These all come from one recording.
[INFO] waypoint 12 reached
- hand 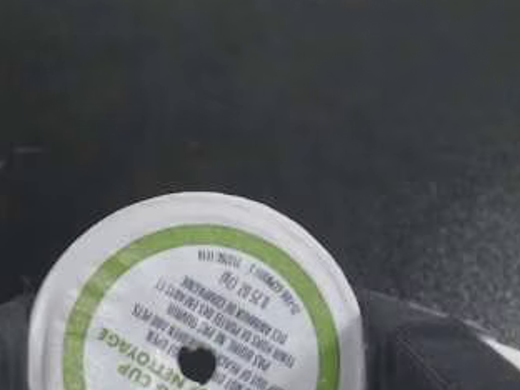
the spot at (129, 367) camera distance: 12.0 cm
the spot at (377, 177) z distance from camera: 26.8 cm
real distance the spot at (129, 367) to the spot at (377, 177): 15.6 cm
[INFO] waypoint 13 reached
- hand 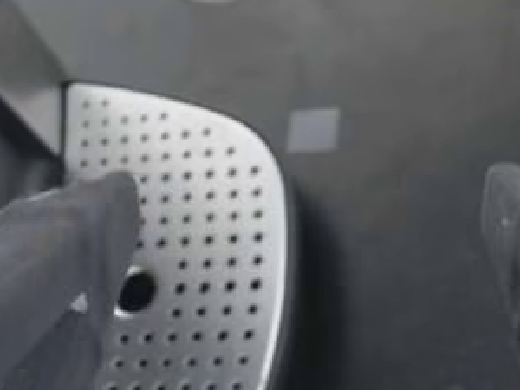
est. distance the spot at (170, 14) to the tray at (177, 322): 15.6 cm
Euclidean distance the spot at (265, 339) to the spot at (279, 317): 0.8 cm
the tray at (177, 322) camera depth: 39.1 cm
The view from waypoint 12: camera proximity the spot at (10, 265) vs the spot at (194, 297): the spot at (194, 297)
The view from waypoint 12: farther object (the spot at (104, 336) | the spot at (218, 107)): the spot at (218, 107)
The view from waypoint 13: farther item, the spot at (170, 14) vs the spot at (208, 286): the spot at (170, 14)
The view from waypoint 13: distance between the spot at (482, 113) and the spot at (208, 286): 12.0 cm
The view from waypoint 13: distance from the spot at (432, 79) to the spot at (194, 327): 13.2 cm
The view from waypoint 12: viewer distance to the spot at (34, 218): 25.9 cm
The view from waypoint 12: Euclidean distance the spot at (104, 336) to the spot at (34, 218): 14.4 cm
